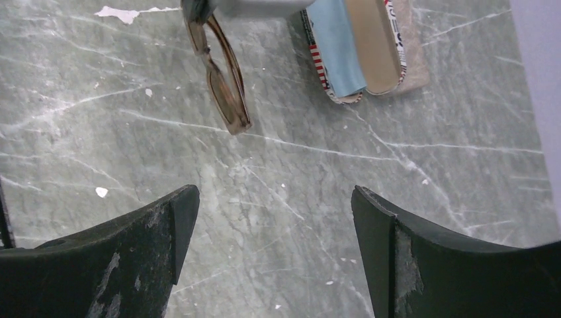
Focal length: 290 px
Question: Estimate the distance from the camera to the point at (96,200). A rough figure will do.
Answer: 27 cm

Question: Which of the point at (510,93) or the point at (303,151) is the shorter distance from the camera?
Answer: the point at (303,151)

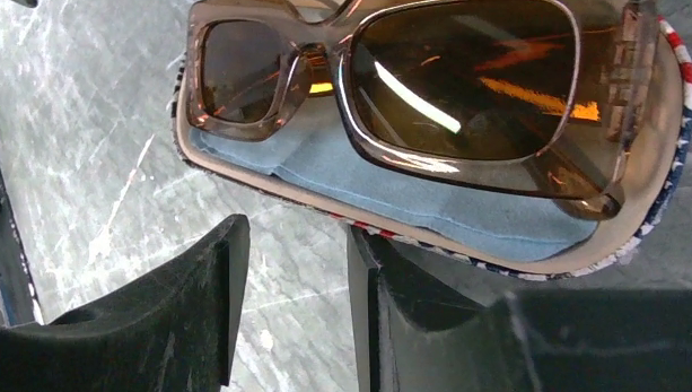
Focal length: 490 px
Question: Estimate the distance from the camera to the point at (684,186). A rough figure will do.
Answer: 10 cm

Question: Which of the point at (597,94) or the point at (171,183) is the shorter distance from the camera?
Answer: the point at (597,94)

